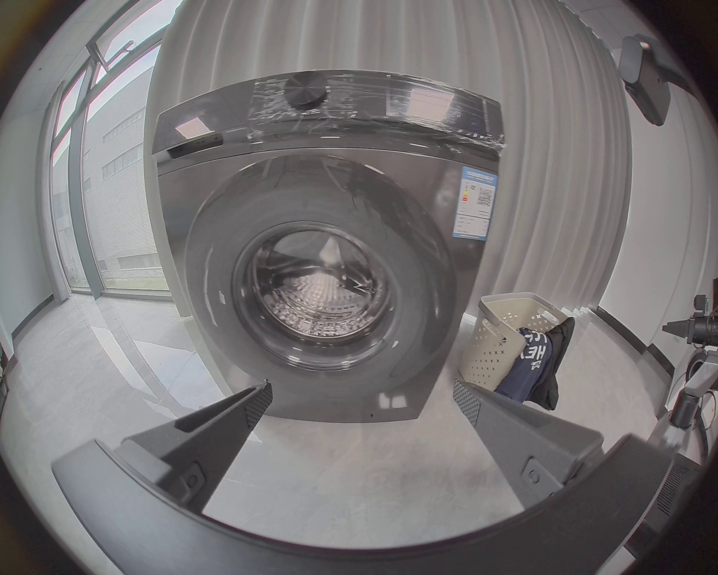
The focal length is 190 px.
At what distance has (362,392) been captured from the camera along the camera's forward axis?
403 mm

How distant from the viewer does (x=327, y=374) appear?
0.407 m

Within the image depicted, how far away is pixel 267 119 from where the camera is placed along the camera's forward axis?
0.639 ft

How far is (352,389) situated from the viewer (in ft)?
1.325

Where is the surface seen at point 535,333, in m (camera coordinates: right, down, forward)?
(0.490, 0.129, 0.416)

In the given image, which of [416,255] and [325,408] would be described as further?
[325,408]

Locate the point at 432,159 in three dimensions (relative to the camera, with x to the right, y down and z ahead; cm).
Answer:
(10.4, -17.9, 23.3)

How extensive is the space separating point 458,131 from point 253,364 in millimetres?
569

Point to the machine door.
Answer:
(316, 295)

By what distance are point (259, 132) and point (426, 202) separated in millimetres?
258

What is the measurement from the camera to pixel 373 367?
376 millimetres

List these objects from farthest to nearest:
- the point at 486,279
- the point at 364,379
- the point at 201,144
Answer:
the point at 486,279 > the point at 364,379 > the point at 201,144

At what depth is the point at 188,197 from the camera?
24.2cm

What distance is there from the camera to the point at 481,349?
0.613 metres

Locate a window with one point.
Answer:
(110, 170)

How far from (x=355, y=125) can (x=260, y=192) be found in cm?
16.1

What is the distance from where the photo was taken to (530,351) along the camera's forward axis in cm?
40.8

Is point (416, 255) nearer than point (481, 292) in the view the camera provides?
Yes

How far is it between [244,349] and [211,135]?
0.395 m
